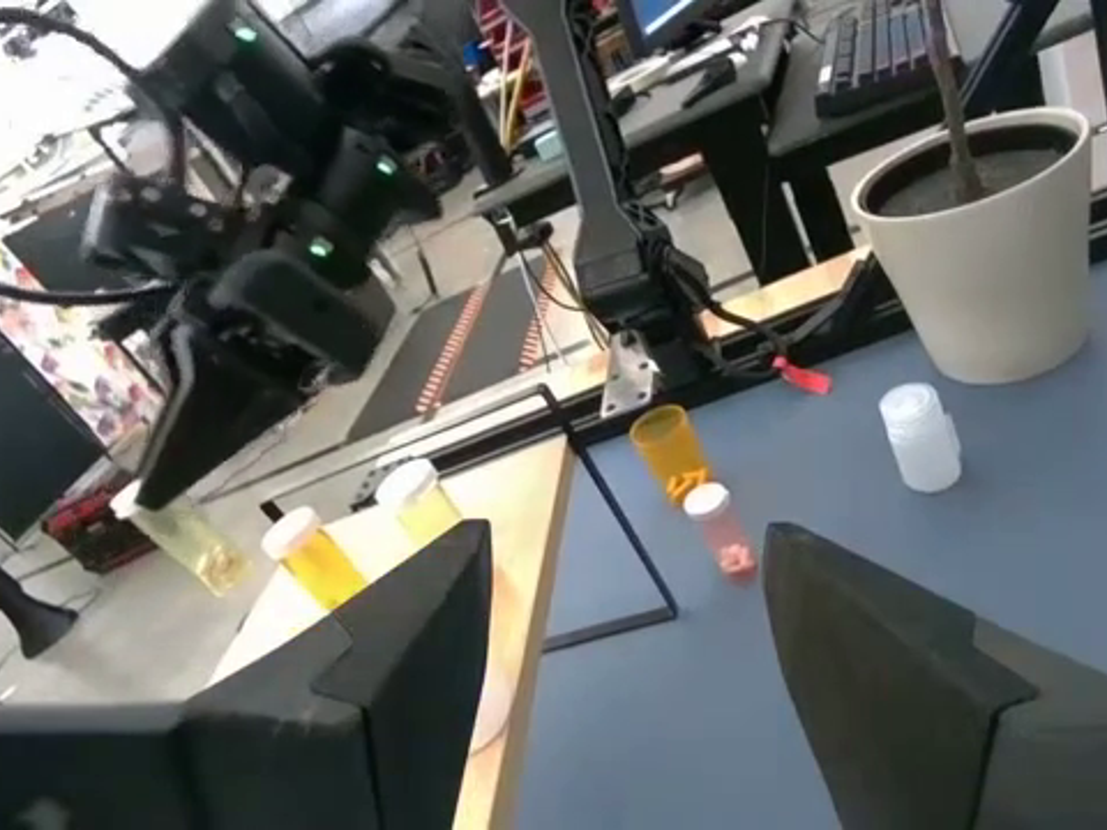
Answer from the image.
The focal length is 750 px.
**Question:** Suppose the camera sits at the origin with axes x right, y up, z forward. Where, in m, is the white bottle?
**Answer:** (0.201, -0.001, 0.423)

